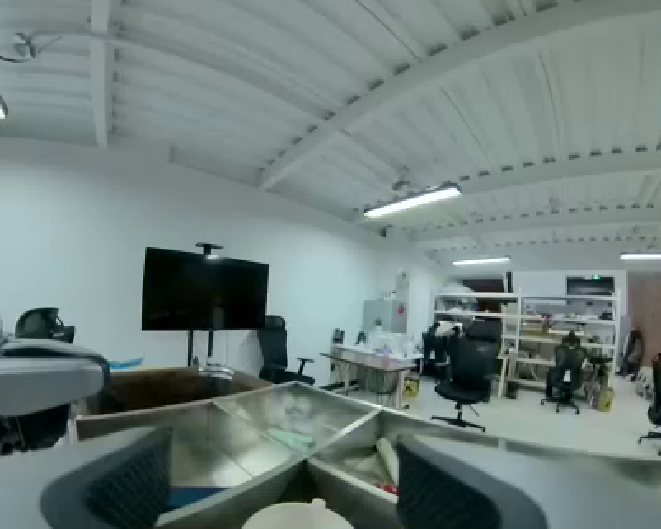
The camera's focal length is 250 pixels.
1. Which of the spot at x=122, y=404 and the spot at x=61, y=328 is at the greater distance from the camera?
the spot at x=61, y=328
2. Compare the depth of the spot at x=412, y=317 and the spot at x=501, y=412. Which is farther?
the spot at x=412, y=317
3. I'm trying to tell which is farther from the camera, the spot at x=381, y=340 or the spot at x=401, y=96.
the spot at x=381, y=340
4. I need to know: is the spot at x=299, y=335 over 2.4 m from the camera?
yes
